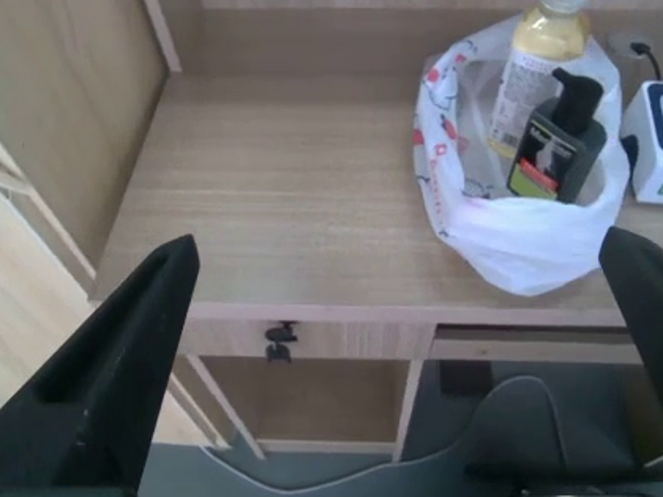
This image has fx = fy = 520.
- how much behind the spot at x=231, y=8 is the spot at x=505, y=423
I need it in inches. Roughly is fine.
= 13
- how much behind the spot at x=92, y=81 is the spot at x=472, y=491
I need it in inches. Roughly is fine.
= 19
- What's the range from the camera to the spot at x=60, y=207? I need it in inches. Roughly is fine.
= 19
- I need to know: is the spot at x=71, y=220 over 36 inches from the camera?
= No.
- please estimate depth for the spot at x=59, y=287
I need it in inches. Roughly is fine.
= 22
